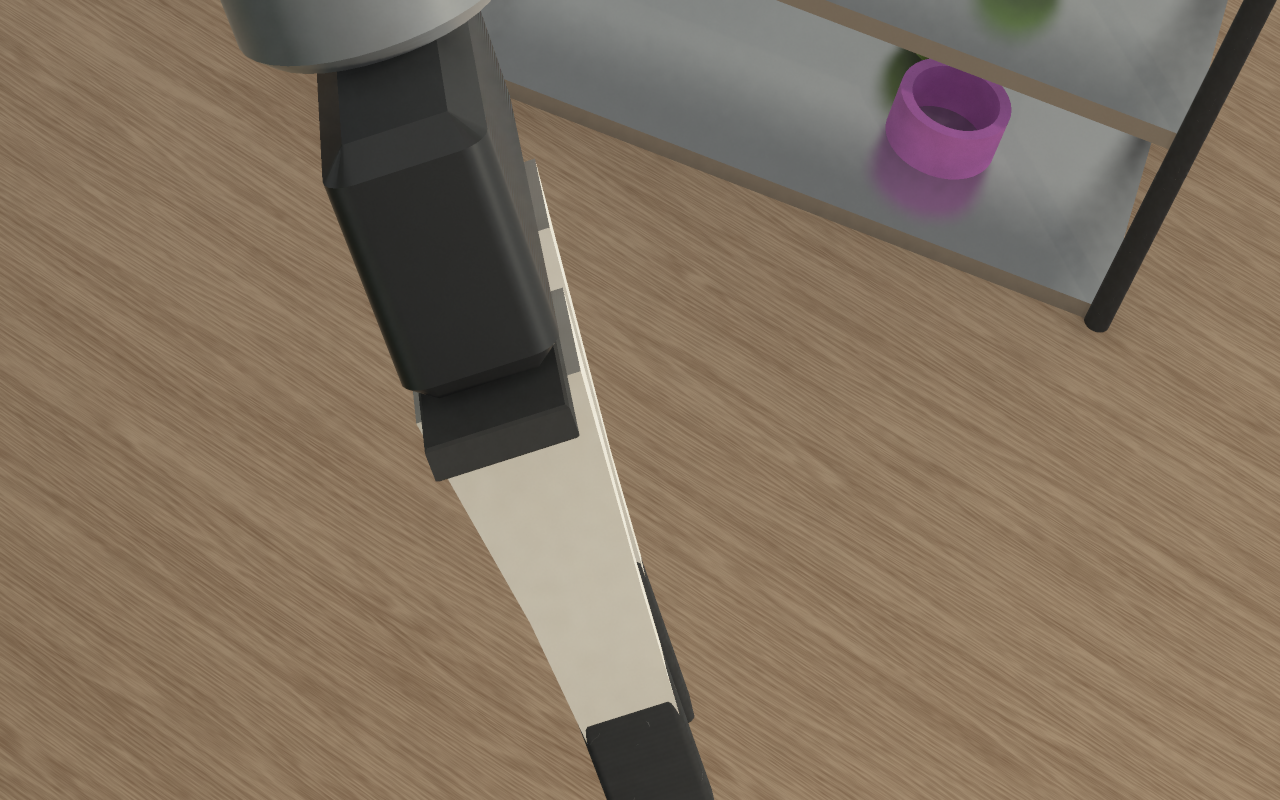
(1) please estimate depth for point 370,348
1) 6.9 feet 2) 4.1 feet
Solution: 1)
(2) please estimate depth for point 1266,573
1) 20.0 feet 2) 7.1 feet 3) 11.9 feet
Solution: 2)
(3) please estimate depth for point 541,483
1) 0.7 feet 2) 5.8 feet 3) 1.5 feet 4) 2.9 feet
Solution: 3)
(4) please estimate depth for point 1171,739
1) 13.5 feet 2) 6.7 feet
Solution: 2)
